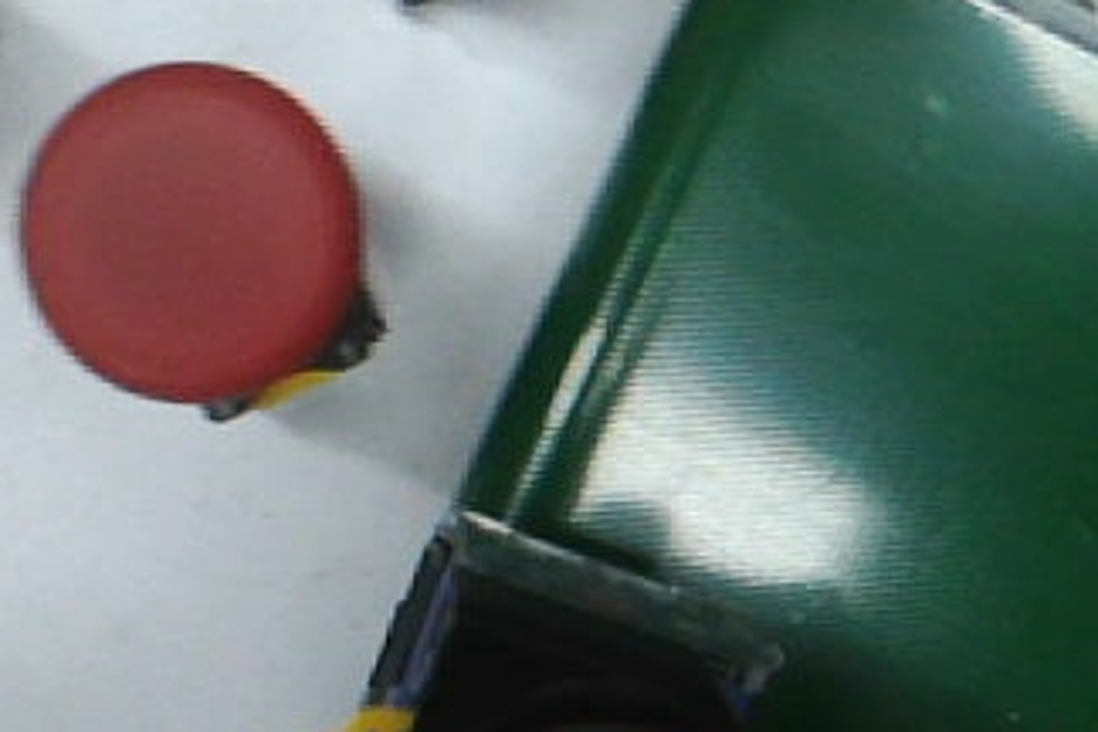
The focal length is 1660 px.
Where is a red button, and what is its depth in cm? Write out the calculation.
Pixel: (191, 208)
Endpoints: (22, 233), (360, 233)
Span in pixels = 360 - 22 = 338 px
True span ≈ 3.8 cm
Depth = focal length × true span / span in pixels = 1660 × 3.8 / 338 = 18.7 cm
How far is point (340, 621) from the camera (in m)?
0.270
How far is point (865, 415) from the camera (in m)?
0.203
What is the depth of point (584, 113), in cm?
26.6
